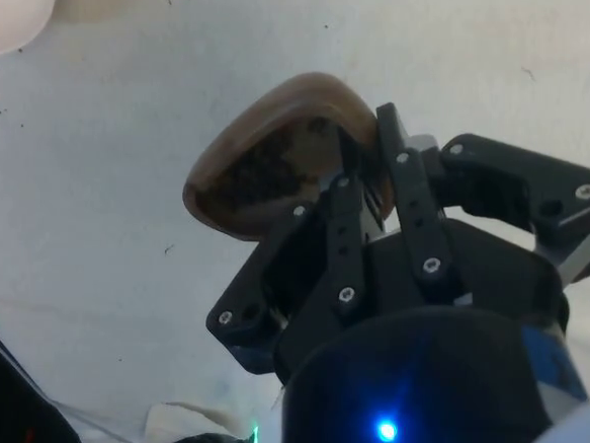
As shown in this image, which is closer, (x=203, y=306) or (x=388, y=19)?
(x=388, y=19)

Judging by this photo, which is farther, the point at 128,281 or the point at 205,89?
the point at 128,281

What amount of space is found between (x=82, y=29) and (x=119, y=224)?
192 mm

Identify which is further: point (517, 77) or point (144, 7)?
point (517, 77)

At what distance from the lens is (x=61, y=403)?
0.807m

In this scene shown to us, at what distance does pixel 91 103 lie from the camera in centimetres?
46.6

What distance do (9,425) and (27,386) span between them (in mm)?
400

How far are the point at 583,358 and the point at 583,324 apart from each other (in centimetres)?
7.0

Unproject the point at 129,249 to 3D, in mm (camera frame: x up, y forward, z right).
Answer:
(-27, 586, -158)

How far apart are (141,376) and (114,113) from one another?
1.306 ft

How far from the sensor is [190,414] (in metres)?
0.798

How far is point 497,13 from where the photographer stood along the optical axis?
1.349ft

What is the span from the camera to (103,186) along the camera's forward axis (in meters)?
0.527

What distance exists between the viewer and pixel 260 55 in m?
0.435

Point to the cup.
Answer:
(264,159)

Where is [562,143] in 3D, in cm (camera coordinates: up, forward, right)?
(6.2, 49.1, 21.1)

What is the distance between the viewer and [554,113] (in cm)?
46.9

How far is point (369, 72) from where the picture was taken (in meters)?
0.444
